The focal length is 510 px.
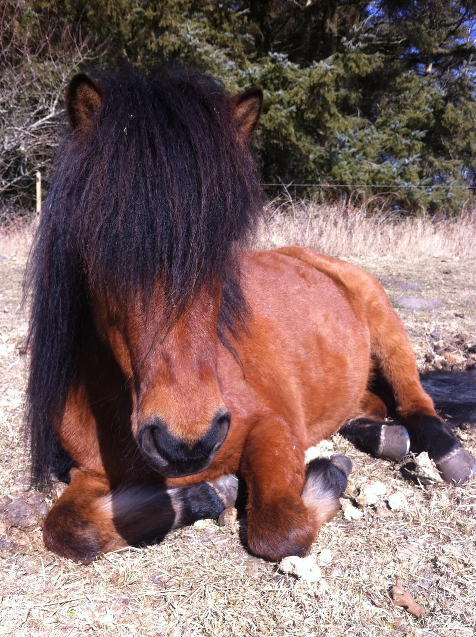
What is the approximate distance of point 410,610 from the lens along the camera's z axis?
62.7 inches

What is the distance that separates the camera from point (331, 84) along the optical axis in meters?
12.7

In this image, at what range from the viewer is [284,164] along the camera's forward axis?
14938mm

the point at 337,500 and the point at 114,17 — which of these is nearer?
the point at 337,500

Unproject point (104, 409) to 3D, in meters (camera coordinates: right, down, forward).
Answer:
(-0.54, 0.37, 2.07)

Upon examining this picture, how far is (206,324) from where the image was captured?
1.64 meters

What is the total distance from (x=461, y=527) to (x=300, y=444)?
73cm

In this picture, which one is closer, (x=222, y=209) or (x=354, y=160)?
(x=222, y=209)

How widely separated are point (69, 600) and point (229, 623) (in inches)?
21.0

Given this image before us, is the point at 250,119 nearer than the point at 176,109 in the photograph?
No

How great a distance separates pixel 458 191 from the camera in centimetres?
1600

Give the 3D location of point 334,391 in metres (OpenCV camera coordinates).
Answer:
(0.58, 0.44, 3.08)

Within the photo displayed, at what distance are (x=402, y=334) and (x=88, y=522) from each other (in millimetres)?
2430

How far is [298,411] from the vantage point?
8.57ft

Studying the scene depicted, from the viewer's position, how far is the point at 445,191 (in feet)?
50.3

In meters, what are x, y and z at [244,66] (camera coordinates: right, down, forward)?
(0.15, -6.36, 13.02)

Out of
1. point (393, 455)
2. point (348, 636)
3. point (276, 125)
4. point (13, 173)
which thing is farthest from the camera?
point (13, 173)

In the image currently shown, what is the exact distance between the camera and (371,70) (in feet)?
47.6

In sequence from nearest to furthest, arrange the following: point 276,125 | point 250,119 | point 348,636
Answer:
point 348,636
point 250,119
point 276,125

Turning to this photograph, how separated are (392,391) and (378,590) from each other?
6.08ft

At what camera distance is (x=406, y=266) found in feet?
29.7

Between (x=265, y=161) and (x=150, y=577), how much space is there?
46.9ft

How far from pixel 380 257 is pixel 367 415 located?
707 centimetres
